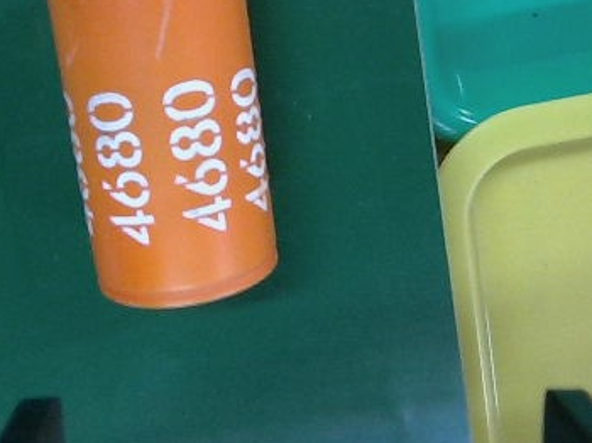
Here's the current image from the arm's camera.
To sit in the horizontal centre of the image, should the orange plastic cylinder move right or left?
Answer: right
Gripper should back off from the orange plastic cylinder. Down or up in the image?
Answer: down
